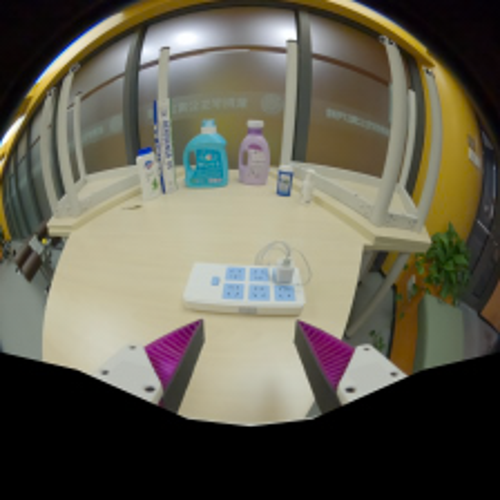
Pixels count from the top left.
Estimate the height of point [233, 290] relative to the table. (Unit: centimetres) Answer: 2.9 centimeters
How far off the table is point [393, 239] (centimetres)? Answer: 2.2 centimeters
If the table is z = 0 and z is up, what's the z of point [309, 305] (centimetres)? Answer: 0.0 centimeters
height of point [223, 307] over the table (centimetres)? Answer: 2.0 centimeters
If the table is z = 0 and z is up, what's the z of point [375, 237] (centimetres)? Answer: 2.2 centimeters
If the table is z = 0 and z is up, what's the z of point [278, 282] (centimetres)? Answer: 3.3 centimeters
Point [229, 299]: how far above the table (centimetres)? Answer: 3.0 centimeters
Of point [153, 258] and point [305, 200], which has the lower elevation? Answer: point [153, 258]
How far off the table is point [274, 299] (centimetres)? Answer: 2.9 centimeters
